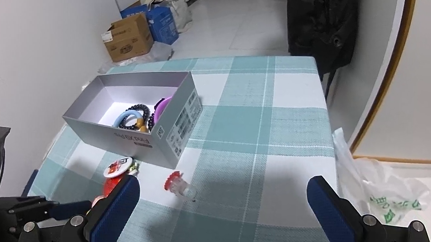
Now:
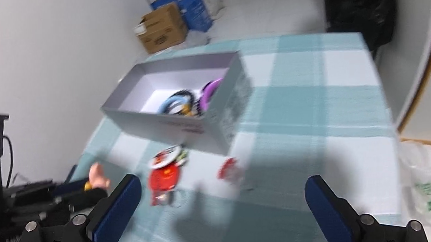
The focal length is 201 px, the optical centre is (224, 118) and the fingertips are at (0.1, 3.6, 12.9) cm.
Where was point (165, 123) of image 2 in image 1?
[119, 135]
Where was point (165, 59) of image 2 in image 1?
[125, 73]
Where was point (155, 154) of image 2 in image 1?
[109, 164]
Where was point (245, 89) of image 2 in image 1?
[195, 107]
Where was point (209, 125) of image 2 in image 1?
[158, 140]
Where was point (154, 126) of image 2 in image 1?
[109, 138]
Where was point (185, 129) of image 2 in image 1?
[136, 142]
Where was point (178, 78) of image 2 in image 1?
[135, 92]
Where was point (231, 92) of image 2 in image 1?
[181, 110]
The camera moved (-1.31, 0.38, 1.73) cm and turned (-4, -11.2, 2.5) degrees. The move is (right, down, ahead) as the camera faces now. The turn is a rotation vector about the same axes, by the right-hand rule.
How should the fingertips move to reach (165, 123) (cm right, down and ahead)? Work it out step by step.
Match in image 1: (119, 135)
Lens distortion: too large to triangulate
Estimated depth ≈ 19.2 cm
Right of the camera ≈ -5.8 cm
Down from the camera ≈ 0.4 cm
Offset = (right, down, depth) - fingertips = (-5.8, 0.4, 19.2) - (0.1, 3.6, 12.9) = (-5.9, -3.2, 6.3) cm
If I closed now, would that point be between the fingertips? no
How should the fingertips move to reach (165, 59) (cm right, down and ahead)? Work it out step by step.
Match in image 1: (125, 73)
Lens distortion: too large to triangulate
Estimated depth ≈ 26.1 cm
Right of the camera ≈ -8.1 cm
Down from the camera ≈ -8.3 cm
Offset = (right, down, depth) - fingertips = (-8.1, -8.3, 26.1) - (0.1, 3.6, 12.9) = (-8.2, -11.9, 13.2) cm
If I closed now, would that point be between the fingertips? no
